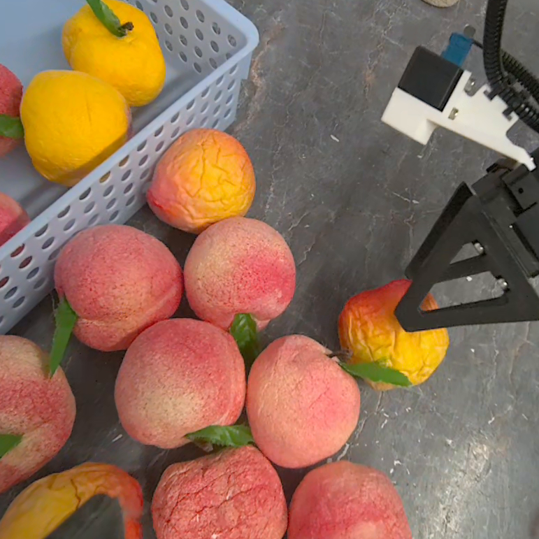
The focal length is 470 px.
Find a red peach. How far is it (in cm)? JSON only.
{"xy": [119, 272], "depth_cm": 25.7}
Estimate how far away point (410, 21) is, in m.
0.518
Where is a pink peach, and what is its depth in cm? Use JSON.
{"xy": [180, 392], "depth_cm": 23.6}
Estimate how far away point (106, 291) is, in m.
0.254
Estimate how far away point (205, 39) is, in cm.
36.0
